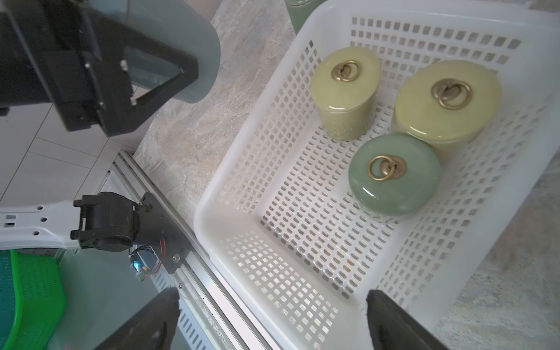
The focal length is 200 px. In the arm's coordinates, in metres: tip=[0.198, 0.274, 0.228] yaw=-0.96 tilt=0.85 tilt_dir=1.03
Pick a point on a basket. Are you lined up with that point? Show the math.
Basket: pixel (302, 252)
Going straight down, the gripper lands at: (337, 263)
Error right in the image ≈ -0.052 m
Error up in the image ≈ 0.015 m
Image right, in the arm's axes = (cos(yaw), sin(yaw)) = (cos(-0.96), sin(-0.96)) = (0.574, -0.819)
Image up, in the arm's axes = (-sin(yaw), cos(yaw)) = (0.819, 0.574)
Move = error right * image right + error up * image up = -0.052 * (0.574, -0.819) + 0.015 * (0.819, 0.574) = (-0.018, 0.051) m
Target = tip + move = (0.198, 0.274) + (-0.018, 0.051) = (0.180, 0.325) m
Length of the move = sqrt((-0.018)^2 + 0.051^2) = 0.054 m
Lined up (within 0.02 m)? 0.054 >= 0.02, so no
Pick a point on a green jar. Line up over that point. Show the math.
Green jar: pixel (395, 168)
Going straight down, the gripper lands at: (337, 263)
Error right in the image ≈ 0.076 m
Error up in the image ≈ 0.090 m
Image right, in the arm's axes = (cos(yaw), sin(yaw)) = (cos(-0.96), sin(-0.96)) = (0.574, -0.819)
Image up, in the arm's axes = (-sin(yaw), cos(yaw)) = (0.819, 0.574)
Move = error right * image right + error up * image up = 0.076 * (0.574, -0.819) + 0.090 * (0.819, 0.574) = (0.117, -0.011) m
Target = tip + move = (0.198, 0.274) + (0.117, -0.011) = (0.315, 0.263) m
Length of the move = sqrt(0.117^2 + (-0.011)^2) = 0.118 m
Lined up already (within 0.02 m)? 0.118 >= 0.02, so no
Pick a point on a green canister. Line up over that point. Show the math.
Green canister: pixel (347, 75)
Going straight down, the gripper lands at: (337, 263)
Error right in the image ≈ 0.044 m
Error up in the image ≈ 0.200 m
Image right, in the arm's axes = (cos(yaw), sin(yaw)) = (cos(-0.96), sin(-0.96)) = (0.574, -0.819)
Image up, in the arm's axes = (-sin(yaw), cos(yaw)) = (0.819, 0.574)
Move = error right * image right + error up * image up = 0.044 * (0.574, -0.819) + 0.200 * (0.819, 0.574) = (0.189, 0.079) m
Target = tip + move = (0.198, 0.274) + (0.189, 0.079) = (0.387, 0.353) m
Length of the move = sqrt(0.189^2 + 0.079^2) = 0.205 m
Lined up already (within 0.02 m)? 0.205 >= 0.02, so no
